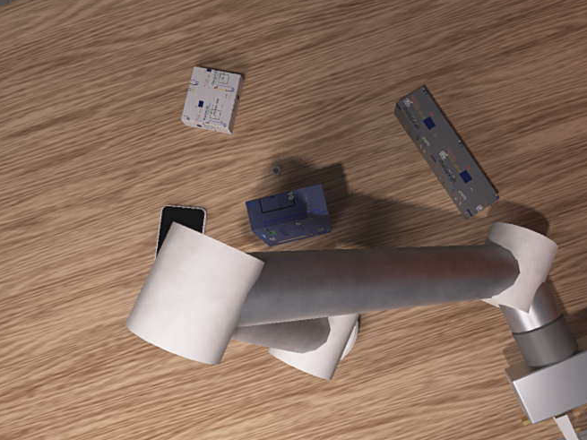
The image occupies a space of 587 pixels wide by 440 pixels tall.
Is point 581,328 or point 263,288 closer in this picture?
point 263,288

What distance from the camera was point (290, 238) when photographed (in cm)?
79.6

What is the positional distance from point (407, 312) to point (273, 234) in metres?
0.234

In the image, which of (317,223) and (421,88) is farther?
(421,88)

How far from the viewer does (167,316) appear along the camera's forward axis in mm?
425

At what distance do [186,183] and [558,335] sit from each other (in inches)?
21.62

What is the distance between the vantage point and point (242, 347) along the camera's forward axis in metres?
0.812

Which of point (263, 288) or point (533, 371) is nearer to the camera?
point (263, 288)

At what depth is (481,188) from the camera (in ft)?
2.530

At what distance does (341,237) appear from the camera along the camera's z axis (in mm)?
825

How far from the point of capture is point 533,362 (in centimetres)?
65.9

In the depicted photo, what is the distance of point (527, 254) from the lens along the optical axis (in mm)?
647

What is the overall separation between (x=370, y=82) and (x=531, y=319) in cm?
41.7

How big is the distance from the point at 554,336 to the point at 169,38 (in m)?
0.696

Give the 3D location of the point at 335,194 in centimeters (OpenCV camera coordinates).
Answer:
(6.2, -3.7, 83.5)

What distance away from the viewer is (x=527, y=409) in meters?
0.651

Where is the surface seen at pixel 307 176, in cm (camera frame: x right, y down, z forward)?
(2.1, -6.4, 84.3)
